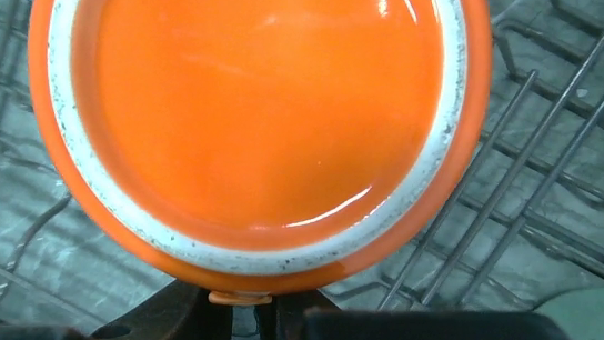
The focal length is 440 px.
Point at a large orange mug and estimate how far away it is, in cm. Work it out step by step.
Location: (259, 90)
Endpoints: (38, 119), (483, 119)
Span in the image = 483 - 38 = 445 px
True span ≈ 8.8 cm
Depth = focal length × true span / span in the image = 440 × 8.8 / 445 = 8.7 cm
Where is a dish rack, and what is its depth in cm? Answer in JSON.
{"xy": [547, 157], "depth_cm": 19.7}
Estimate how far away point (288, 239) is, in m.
0.088
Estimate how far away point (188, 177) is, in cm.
9.0
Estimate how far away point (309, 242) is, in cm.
8.7
